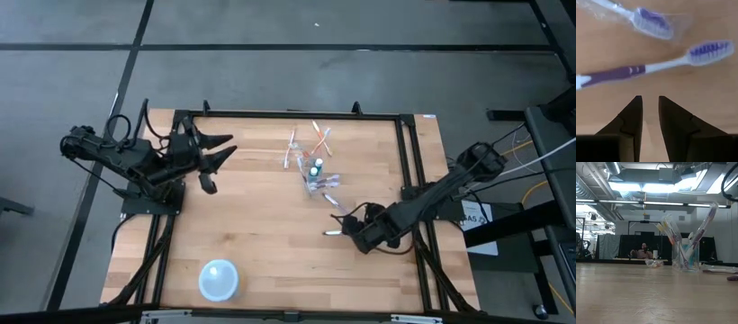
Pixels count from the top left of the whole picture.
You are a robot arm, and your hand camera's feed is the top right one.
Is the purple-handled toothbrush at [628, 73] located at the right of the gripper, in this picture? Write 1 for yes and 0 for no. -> 0
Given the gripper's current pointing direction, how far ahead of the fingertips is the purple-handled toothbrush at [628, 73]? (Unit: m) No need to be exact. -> The purple-handled toothbrush at [628, 73] is 0.03 m ahead.
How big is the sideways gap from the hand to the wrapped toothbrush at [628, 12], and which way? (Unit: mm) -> Best guess: 17 mm to the left.
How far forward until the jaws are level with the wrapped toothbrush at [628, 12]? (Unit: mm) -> Close to 29 mm.
